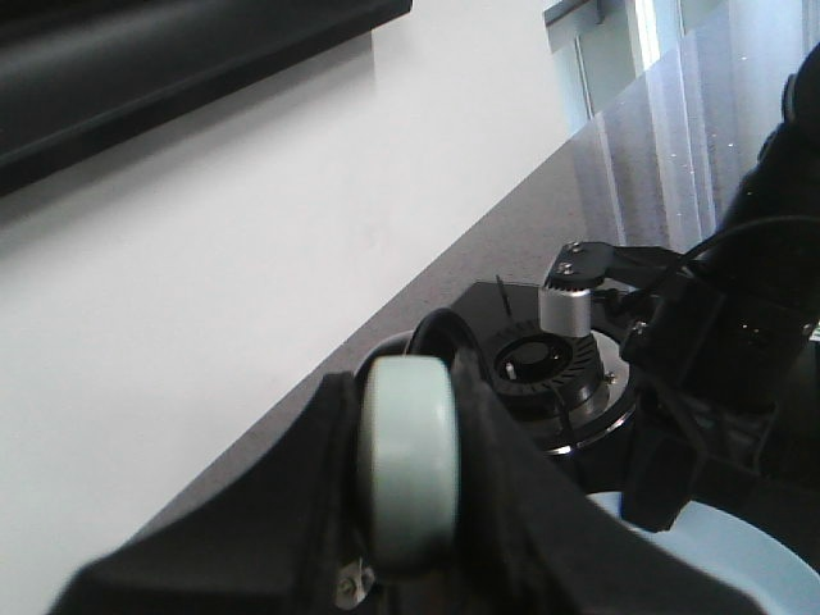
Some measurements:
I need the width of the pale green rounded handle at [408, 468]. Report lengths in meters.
Somewhere near 0.015m.
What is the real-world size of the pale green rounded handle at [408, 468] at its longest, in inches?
Roughly 1.3in.
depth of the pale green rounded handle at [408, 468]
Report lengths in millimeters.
89mm or so.
